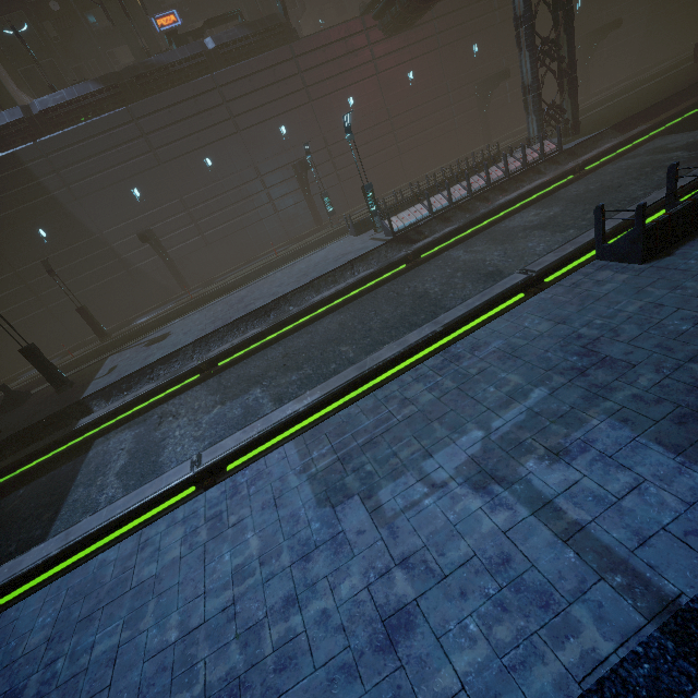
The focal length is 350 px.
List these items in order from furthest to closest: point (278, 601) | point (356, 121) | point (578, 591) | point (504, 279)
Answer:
point (356, 121)
point (504, 279)
point (278, 601)
point (578, 591)

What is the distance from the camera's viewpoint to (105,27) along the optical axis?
29.9 metres

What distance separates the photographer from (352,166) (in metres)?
29.2

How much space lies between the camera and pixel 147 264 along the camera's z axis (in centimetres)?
2627

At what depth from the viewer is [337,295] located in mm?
15094

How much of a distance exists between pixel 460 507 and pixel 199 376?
12092mm

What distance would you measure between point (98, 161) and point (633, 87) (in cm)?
4025

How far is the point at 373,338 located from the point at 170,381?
815cm

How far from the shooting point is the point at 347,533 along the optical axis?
480 cm

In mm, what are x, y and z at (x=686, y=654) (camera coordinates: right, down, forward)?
(2707, 2453, 2799)

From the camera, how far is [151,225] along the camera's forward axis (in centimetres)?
2556

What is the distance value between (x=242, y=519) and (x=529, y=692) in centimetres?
429

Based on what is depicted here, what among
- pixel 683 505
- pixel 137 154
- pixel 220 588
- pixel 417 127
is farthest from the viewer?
pixel 417 127

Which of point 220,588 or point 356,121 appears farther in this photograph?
point 356,121

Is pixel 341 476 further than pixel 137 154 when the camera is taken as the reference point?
No

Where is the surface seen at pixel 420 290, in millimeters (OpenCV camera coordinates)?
(2734, -2234, 13359)

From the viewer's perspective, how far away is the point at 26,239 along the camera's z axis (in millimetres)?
23469

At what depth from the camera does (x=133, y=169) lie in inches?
948

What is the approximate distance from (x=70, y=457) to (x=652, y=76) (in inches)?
1827

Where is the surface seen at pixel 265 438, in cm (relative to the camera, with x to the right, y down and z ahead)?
(-205, 221, 856)

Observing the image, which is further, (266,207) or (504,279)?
(266,207)

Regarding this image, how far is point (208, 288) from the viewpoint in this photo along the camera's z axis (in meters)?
24.6

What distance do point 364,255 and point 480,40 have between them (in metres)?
27.3
